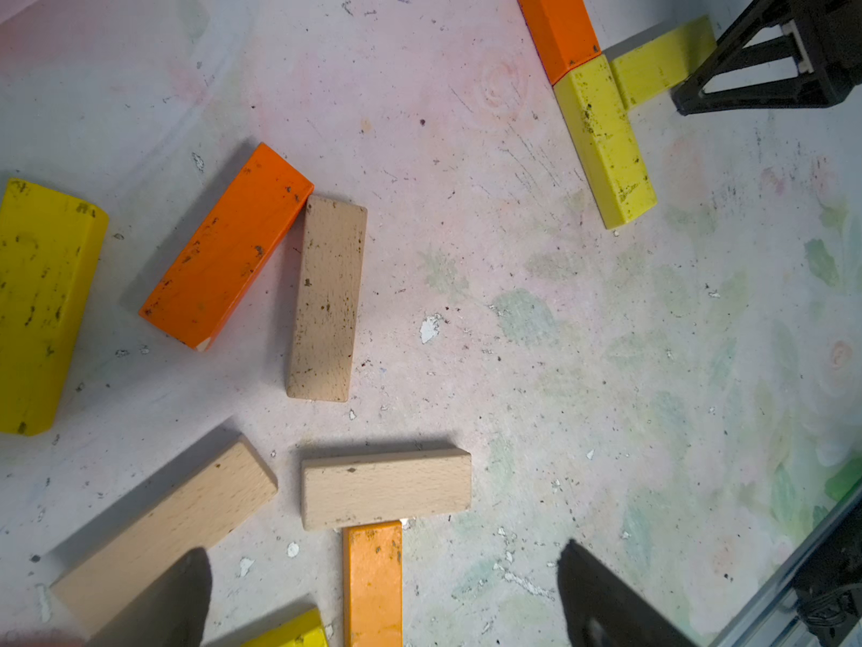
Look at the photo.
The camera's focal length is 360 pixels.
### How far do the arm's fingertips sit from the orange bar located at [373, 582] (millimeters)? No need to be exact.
107 mm

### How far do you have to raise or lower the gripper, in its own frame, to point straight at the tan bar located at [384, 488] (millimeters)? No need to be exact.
54 mm down

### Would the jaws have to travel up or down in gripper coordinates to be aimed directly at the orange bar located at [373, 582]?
down

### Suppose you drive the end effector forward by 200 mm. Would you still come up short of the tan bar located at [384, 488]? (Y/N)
N

